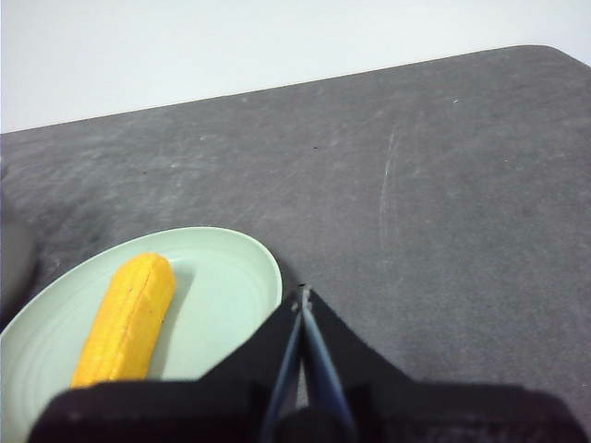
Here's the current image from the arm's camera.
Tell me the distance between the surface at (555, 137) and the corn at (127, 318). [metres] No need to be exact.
0.42 metres
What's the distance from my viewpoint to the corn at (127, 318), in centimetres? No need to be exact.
26 centimetres
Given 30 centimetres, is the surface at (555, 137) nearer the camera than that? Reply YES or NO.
NO
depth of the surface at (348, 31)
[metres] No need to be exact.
0.69 metres
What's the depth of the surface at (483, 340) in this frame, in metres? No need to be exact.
0.25 metres
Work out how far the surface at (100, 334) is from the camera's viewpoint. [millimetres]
251 millimetres
